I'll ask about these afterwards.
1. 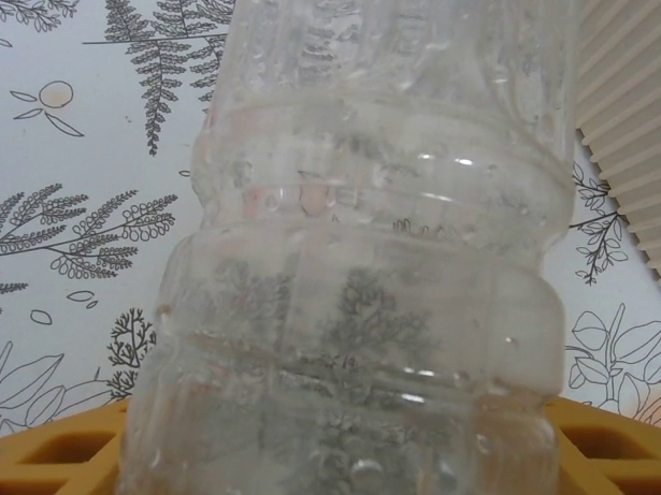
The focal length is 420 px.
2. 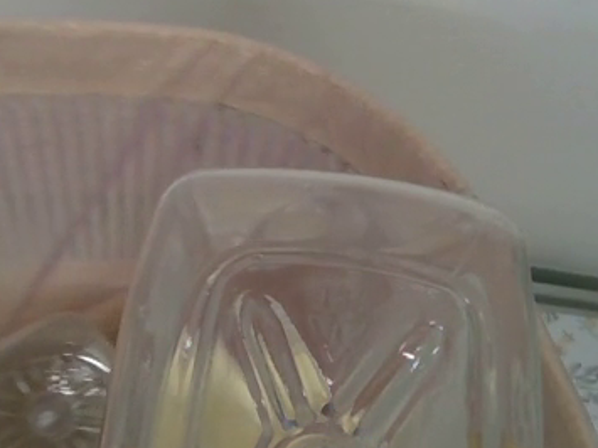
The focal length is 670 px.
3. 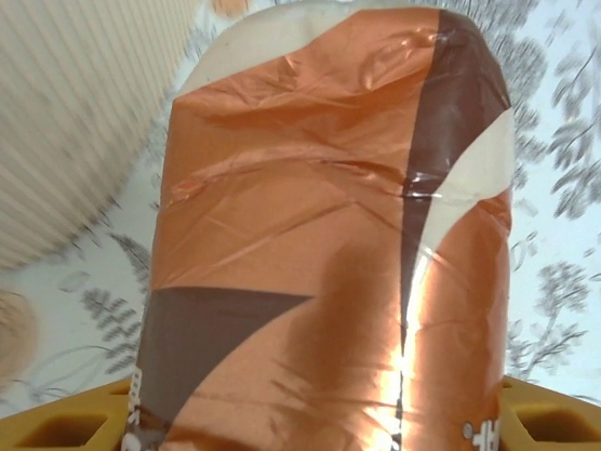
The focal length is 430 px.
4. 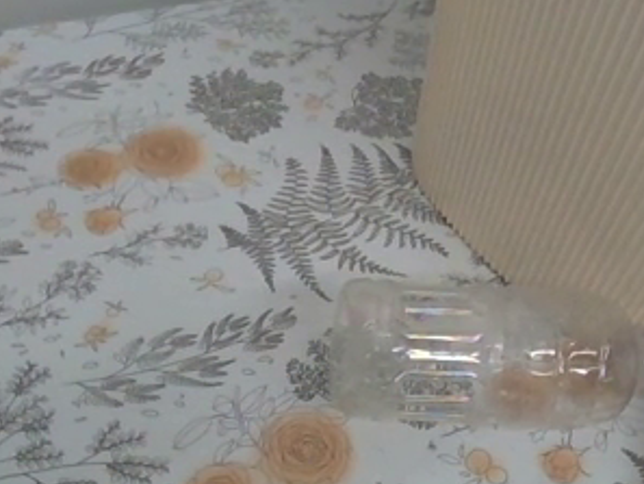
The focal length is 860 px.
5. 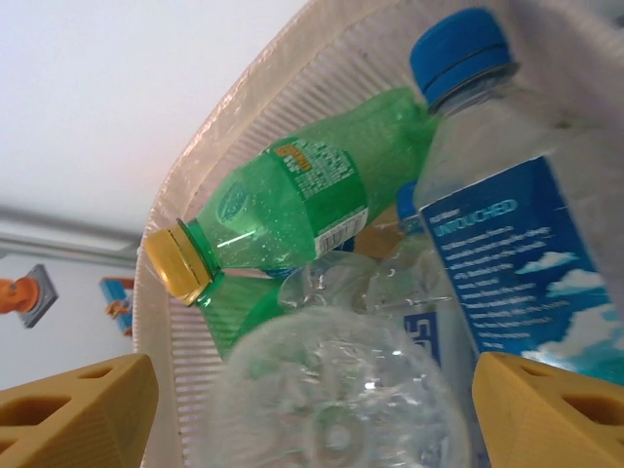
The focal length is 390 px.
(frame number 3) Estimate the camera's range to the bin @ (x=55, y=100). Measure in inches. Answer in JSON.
{"answer_in": 4.3}
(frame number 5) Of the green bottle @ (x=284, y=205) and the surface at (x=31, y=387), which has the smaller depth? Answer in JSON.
{"answer": "surface at (x=31, y=387)"}
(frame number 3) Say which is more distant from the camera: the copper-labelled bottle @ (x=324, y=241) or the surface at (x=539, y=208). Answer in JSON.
{"answer": "surface at (x=539, y=208)"}
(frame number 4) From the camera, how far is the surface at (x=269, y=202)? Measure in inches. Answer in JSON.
{"answer_in": 18.2}
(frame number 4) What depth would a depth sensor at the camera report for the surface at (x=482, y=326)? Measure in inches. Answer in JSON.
{"answer_in": 14.4}
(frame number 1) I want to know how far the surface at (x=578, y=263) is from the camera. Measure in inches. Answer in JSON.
{"answer_in": 4.3}
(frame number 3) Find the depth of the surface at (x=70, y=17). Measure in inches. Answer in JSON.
{"answer_in": 4.1}
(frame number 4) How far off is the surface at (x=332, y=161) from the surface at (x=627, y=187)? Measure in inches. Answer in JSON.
{"answer_in": 7.3}
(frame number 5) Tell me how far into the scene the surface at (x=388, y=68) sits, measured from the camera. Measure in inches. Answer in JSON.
{"answer_in": 7.7}
